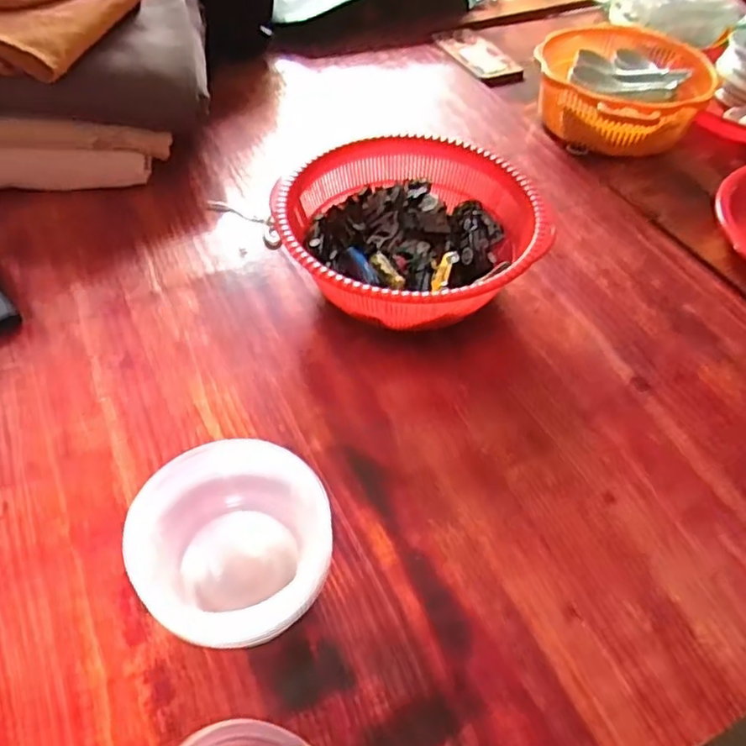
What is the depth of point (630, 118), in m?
0.788
